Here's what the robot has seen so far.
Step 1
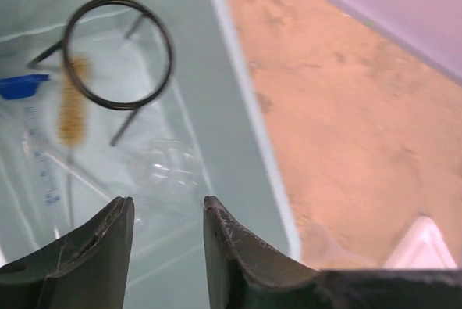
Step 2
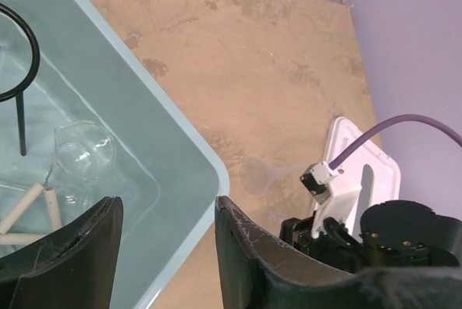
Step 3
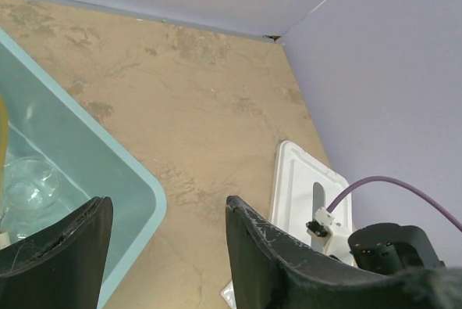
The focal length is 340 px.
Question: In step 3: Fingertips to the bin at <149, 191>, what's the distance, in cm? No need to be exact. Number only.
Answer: 18

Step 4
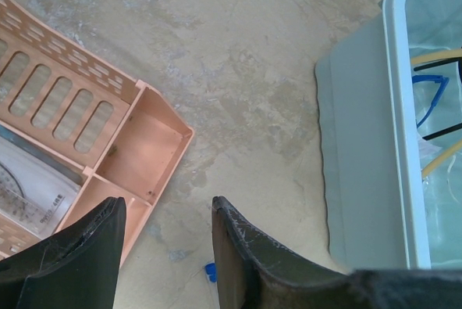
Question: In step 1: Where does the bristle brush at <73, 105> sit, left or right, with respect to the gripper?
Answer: left

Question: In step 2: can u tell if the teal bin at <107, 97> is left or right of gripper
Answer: left

